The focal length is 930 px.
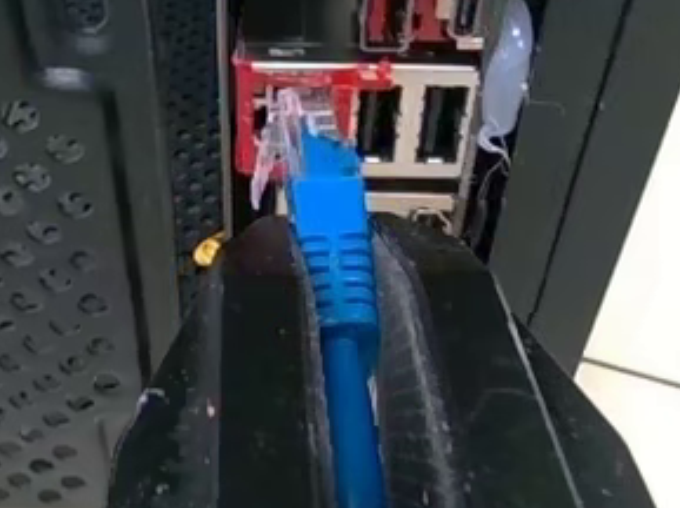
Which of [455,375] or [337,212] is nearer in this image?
[455,375]

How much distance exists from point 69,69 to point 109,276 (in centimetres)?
4.0

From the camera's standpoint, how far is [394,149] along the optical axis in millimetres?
131

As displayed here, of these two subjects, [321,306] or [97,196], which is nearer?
[321,306]

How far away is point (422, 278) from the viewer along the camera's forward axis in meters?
0.078

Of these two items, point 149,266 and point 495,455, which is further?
point 149,266

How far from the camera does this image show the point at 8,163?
0.419 feet

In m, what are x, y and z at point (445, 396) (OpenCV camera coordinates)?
(0.007, 0.010, 0.069)

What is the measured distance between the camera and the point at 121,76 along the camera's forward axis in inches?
4.75

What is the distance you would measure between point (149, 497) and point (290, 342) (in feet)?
0.048

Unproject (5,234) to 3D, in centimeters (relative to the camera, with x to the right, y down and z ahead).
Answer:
(-5.1, -0.3, 13.7)

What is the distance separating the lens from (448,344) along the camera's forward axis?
72 mm

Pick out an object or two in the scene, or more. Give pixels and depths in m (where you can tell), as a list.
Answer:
- blue ethernet cable (340, 306)
- port (281, 97): 0.122 m

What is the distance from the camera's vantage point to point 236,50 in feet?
0.397

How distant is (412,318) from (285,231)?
0.019 meters

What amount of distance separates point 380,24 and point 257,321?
5.8 centimetres

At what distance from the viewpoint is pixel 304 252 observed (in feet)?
0.296

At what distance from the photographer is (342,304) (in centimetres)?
8.6
